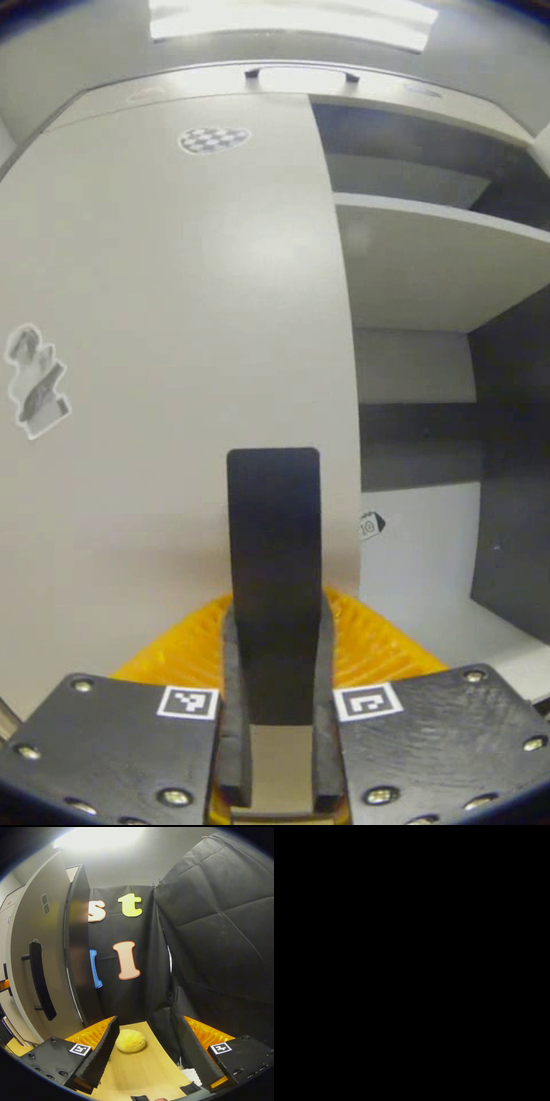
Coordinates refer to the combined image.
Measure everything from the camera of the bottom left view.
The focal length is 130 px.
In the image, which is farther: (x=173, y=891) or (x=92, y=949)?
(x=92, y=949)

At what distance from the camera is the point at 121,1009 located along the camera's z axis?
89.1 cm

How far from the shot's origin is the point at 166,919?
2.719 ft

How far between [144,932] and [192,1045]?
0.959 meters

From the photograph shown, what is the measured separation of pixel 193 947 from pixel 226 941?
0.214m

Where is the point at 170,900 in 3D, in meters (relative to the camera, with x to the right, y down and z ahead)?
(0.227, -0.512, 0.728)

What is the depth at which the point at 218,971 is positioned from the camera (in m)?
0.467

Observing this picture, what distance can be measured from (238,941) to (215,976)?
0.221m

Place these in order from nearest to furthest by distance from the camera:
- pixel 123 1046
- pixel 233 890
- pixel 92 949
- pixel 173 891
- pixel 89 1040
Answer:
pixel 89 1040
pixel 233 890
pixel 123 1046
pixel 173 891
pixel 92 949

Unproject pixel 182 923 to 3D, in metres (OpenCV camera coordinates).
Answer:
(0.265, -0.274, 0.649)

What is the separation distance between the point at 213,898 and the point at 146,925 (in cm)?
62.9

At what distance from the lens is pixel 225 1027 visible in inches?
16.61

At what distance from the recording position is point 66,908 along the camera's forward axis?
34.0 cm

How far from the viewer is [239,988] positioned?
373 mm

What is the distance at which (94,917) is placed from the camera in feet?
2.910

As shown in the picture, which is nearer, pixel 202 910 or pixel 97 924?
pixel 202 910

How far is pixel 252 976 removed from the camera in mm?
311
